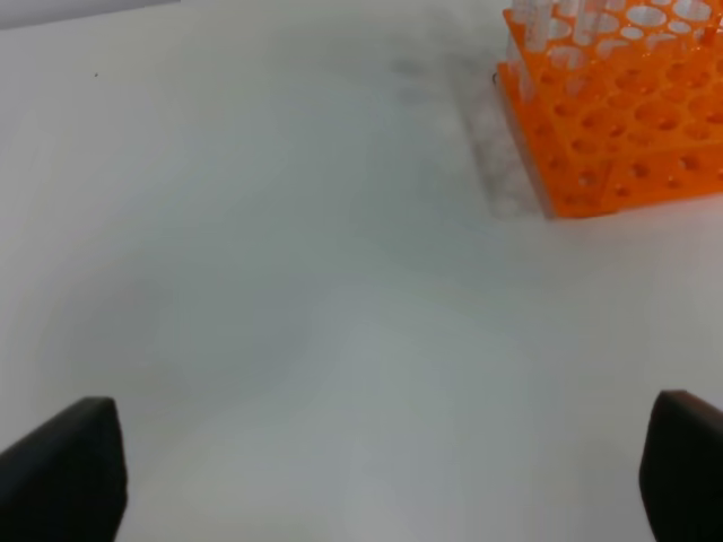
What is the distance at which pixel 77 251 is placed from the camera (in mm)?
440

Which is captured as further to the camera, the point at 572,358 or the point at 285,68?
the point at 285,68

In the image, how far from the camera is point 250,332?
0.396 meters

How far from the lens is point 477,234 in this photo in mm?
436

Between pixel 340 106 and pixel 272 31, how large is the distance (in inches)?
4.66

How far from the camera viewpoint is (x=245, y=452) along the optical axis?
352 mm

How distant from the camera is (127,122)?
1.697 ft

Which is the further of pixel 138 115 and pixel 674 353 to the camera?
pixel 138 115

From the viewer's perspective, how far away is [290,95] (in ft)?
1.738

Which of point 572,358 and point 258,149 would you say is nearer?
point 572,358

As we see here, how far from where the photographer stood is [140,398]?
373 mm

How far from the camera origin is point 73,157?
1.622 feet

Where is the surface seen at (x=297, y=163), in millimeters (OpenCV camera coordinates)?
(-45, -73, 483)

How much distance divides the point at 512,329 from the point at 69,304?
0.261 m

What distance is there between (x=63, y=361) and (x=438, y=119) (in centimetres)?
30.0

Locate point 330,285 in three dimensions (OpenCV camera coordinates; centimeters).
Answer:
(-1.9, 1.1, 41.5)

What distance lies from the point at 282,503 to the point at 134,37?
1.397 ft

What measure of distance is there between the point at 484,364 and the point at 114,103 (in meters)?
0.348

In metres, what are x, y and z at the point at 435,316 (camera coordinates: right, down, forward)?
(0.043, 0.029, 0.399)

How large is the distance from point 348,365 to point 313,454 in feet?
0.178

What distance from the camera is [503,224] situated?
440 mm
